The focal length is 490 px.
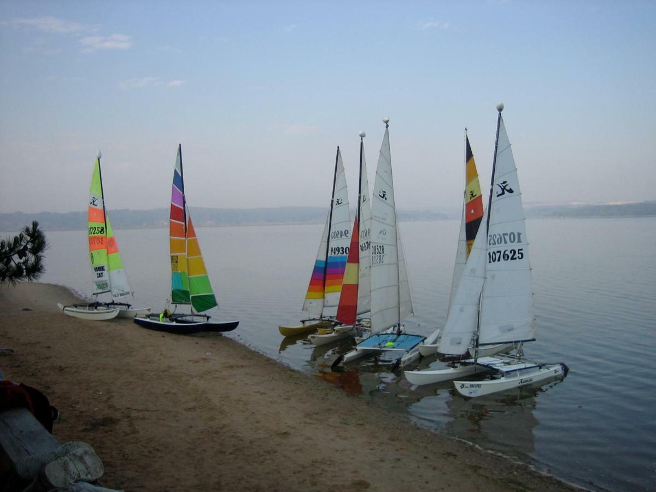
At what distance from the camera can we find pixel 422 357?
19.8m

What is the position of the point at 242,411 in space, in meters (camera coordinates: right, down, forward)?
(-2.11, 4.10, 12.23)

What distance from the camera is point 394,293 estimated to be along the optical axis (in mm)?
20047

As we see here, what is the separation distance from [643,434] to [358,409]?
296 inches

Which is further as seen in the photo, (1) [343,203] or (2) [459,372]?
(1) [343,203]

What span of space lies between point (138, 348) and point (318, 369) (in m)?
6.93

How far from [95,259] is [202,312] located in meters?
7.78

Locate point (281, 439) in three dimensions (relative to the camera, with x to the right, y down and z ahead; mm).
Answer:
(-1000, 4136, 10555)

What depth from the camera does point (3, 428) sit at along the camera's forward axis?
17.0ft

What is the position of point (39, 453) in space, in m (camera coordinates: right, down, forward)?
(-2.93, 2.11, 5.01)

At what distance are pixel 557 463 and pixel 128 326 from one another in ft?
61.7

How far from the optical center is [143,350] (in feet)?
60.0

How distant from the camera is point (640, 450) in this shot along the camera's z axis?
12.1 meters

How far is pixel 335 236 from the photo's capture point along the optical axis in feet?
77.4

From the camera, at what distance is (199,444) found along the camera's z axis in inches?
387

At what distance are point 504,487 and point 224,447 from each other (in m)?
5.47

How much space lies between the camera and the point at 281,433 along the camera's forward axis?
10906mm

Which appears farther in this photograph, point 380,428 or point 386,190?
point 386,190

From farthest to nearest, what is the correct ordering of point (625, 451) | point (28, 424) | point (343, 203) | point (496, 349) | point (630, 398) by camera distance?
point (343, 203) → point (496, 349) → point (630, 398) → point (625, 451) → point (28, 424)

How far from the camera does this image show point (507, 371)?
53.0 ft

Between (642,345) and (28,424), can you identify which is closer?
(28,424)

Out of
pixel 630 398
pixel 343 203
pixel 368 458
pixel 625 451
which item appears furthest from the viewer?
pixel 343 203

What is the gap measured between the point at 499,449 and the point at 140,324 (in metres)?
17.2
